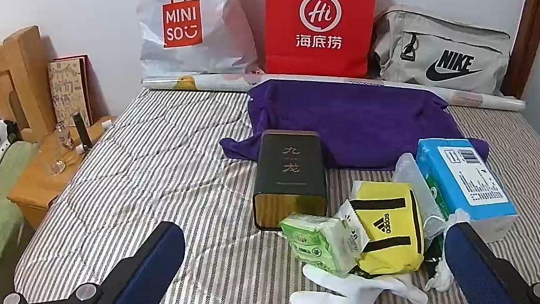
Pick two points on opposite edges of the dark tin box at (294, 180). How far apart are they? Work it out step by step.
True span ≈ 7.9 cm
Edge pixels: (254, 180), (326, 180)
Span in pixels = 326 − 254 = 72 px
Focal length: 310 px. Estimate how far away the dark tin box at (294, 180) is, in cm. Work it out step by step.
Distance from the camera = focal length × true span / span in pixels = 310 × 7.9 / 72 = 34.0 cm
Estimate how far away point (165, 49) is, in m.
0.565
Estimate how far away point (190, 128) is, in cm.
50.8
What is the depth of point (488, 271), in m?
0.074
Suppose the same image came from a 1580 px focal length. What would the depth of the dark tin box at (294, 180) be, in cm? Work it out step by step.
Distance from the camera = focal length × true span / span in pixels = 1580 × 7.9 / 72 = 173.4 cm
